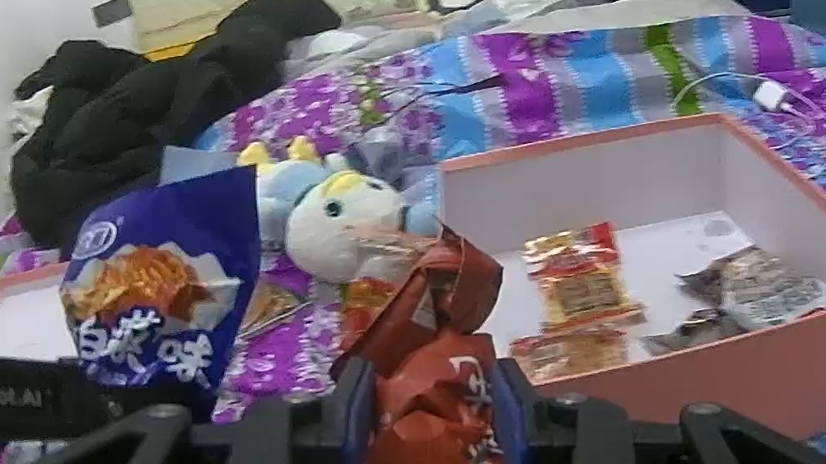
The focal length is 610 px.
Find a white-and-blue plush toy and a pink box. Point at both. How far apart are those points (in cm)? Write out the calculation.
White-and-blue plush toy: at (316, 205), depth: about 64.5 cm
Pink box: at (682, 190), depth: about 63.6 cm
Gap in the image plane: about 40.0 cm
Depth gap = 64.5 - 63.6 = 0.9 cm
Total distance = sqrt(gap in the image plane^2 + depth gap^2) = sqrt(40.0^2 + 0.9^2) = 40.0 cm
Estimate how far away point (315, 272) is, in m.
0.653
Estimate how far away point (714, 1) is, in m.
1.245
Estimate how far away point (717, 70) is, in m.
0.884
